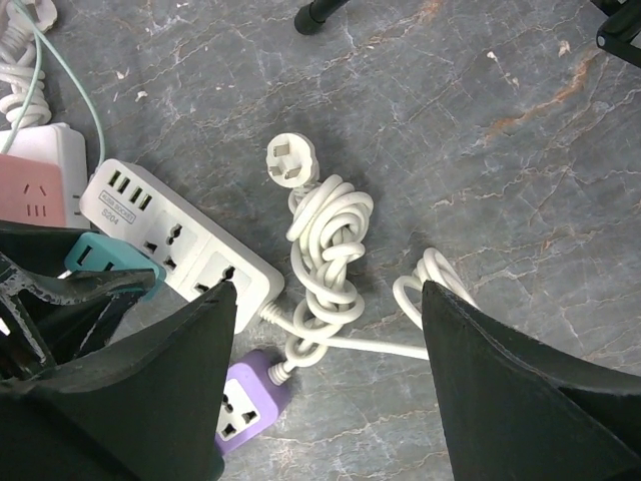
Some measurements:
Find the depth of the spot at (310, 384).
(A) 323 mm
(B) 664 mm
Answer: A
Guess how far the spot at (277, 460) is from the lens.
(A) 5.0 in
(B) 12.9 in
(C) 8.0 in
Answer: B
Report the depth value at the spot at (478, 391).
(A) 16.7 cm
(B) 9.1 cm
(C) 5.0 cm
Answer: B
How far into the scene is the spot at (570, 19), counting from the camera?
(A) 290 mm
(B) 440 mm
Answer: A
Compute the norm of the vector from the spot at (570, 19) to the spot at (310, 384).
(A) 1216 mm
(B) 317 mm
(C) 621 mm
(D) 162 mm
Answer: B
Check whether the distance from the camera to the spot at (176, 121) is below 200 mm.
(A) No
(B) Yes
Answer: A
